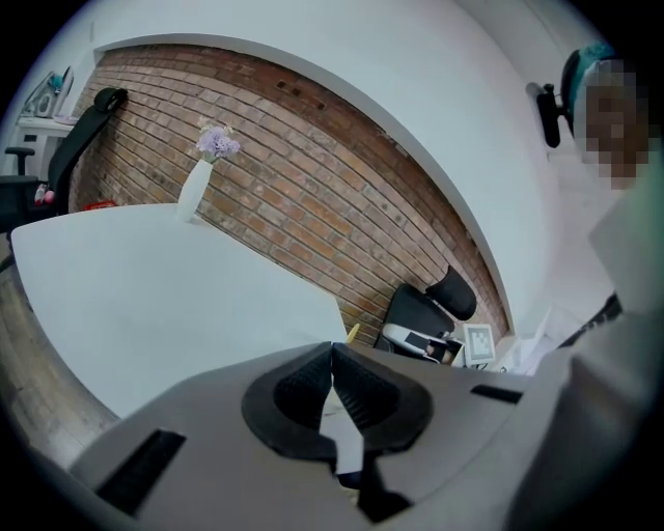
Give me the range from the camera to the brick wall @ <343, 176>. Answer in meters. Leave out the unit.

0.57

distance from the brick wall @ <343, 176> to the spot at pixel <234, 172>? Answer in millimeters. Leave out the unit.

431

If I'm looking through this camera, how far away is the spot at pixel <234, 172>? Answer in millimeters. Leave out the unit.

503

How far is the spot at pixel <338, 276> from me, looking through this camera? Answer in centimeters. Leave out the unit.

71

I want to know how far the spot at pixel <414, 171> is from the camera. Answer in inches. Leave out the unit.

23

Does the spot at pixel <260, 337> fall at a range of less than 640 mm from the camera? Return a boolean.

True

